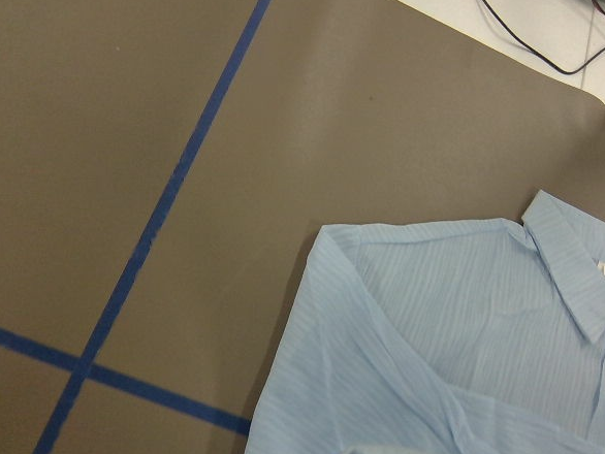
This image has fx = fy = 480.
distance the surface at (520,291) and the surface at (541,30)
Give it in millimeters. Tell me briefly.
About 428 millimeters apart.
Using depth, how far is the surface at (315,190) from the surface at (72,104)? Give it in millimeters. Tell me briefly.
About 194 millimeters.
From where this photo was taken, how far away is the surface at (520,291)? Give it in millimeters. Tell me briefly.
The depth is 410 millimeters.
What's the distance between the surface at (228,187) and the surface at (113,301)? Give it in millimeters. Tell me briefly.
Close to 117 millimeters.
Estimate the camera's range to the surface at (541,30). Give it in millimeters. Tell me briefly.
The depth is 650 millimeters.
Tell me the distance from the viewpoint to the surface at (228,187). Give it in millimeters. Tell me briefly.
The camera is 373 millimeters from the surface at (228,187).
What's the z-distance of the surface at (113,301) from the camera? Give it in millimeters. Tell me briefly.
331 millimeters.
